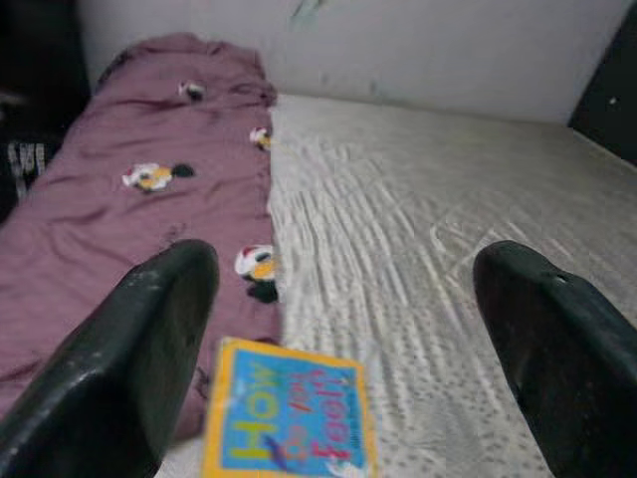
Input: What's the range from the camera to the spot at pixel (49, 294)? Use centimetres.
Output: ~54 cm
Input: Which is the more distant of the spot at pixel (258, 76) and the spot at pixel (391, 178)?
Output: the spot at pixel (258, 76)
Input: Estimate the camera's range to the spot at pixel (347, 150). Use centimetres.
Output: ~110 cm
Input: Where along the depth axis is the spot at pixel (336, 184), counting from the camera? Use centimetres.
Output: ~93 cm
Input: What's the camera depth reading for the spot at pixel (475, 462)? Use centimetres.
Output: ~46 cm
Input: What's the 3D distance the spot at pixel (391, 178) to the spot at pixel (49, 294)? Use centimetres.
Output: ~74 cm
